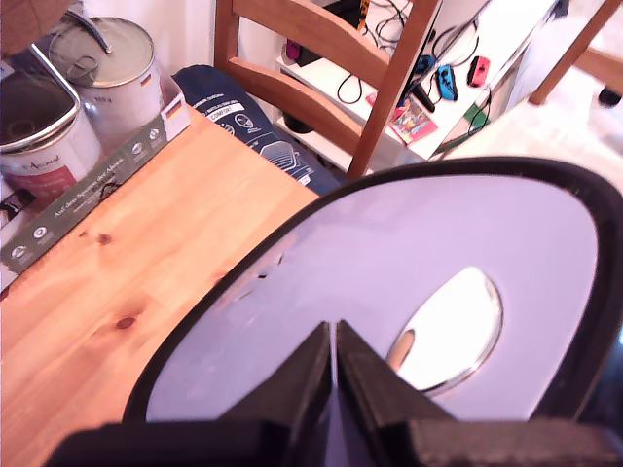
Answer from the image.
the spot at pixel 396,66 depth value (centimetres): 64
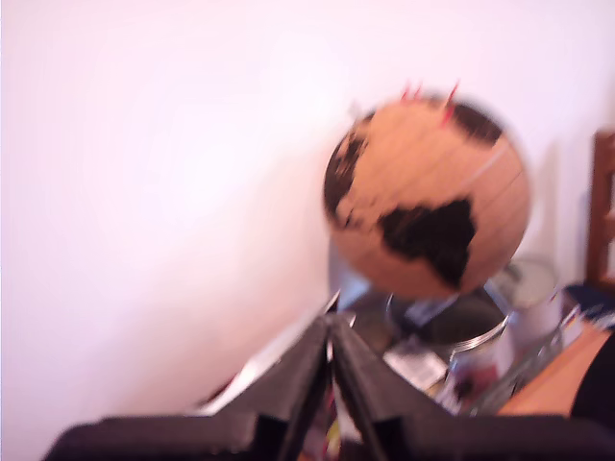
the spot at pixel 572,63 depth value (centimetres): 78
